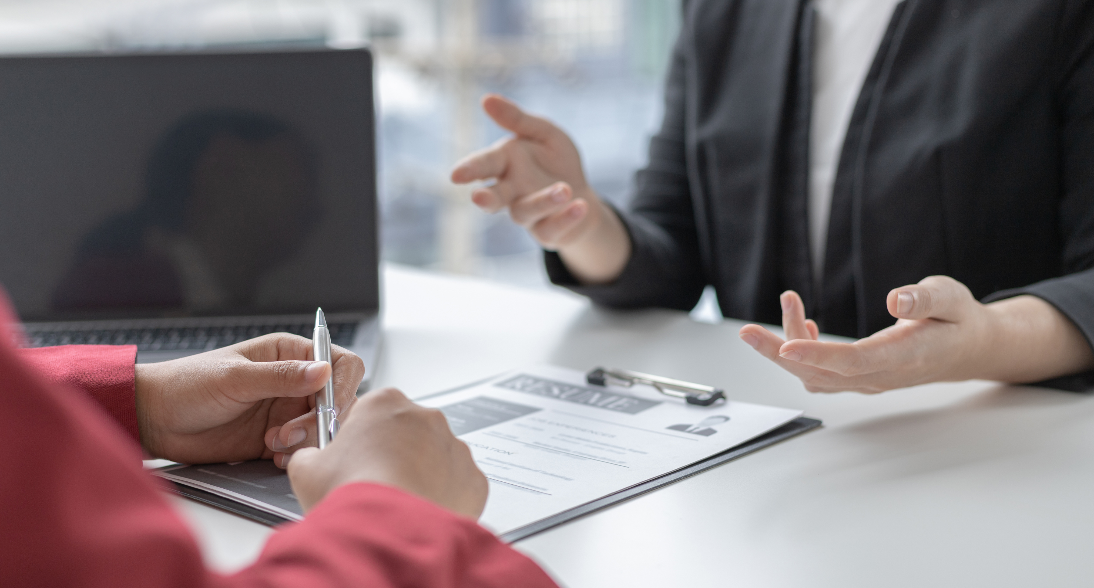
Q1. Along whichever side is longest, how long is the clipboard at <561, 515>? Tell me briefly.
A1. Around 30.9 cm long.

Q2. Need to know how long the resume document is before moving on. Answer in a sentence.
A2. I make the resume document about 33.5 cm.

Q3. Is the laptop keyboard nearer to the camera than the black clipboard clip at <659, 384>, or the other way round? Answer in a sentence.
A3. The black clipboard clip is the nearer one.

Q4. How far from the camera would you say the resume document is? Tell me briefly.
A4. Somewhere near 63.4 cm.

